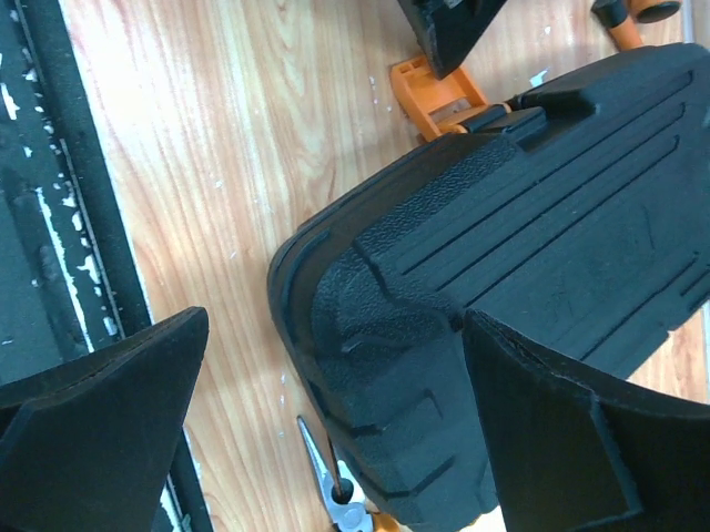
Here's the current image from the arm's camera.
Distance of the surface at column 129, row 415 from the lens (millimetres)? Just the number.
99
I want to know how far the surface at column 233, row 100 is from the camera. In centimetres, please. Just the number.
17.6
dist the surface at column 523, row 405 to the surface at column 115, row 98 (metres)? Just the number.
0.169
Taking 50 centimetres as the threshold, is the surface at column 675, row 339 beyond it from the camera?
Nope.
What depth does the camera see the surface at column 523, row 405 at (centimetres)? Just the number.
9.9
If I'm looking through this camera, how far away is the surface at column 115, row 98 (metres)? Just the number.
0.158
